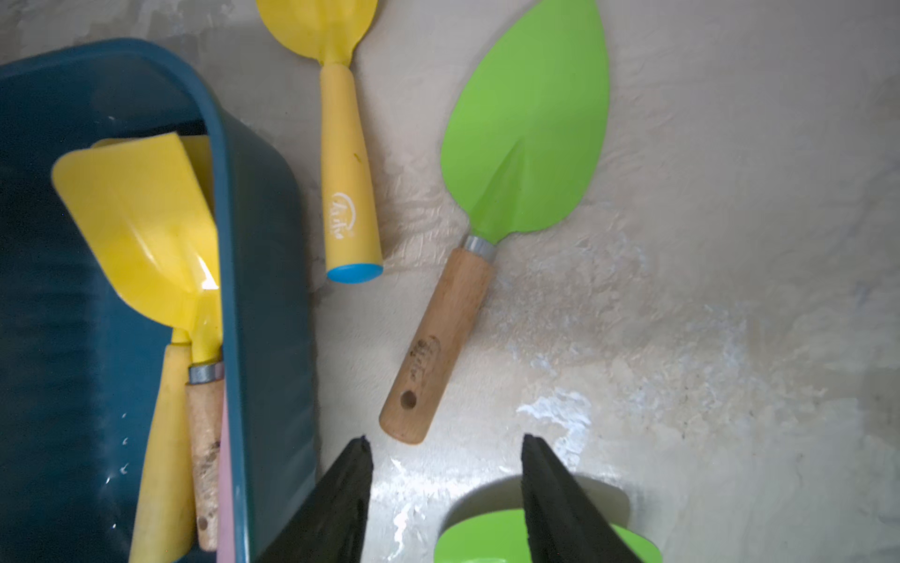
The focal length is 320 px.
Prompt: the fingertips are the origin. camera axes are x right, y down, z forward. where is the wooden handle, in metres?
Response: (-0.003, -0.025, 0.042)

